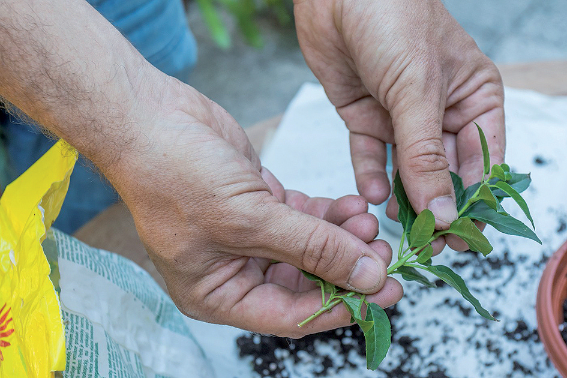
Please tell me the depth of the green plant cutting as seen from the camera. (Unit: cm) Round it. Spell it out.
Thirty-nine centimetres

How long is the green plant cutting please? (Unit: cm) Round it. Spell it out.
Thirteen centimetres

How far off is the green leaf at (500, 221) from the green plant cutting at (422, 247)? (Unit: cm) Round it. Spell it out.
Four centimetres

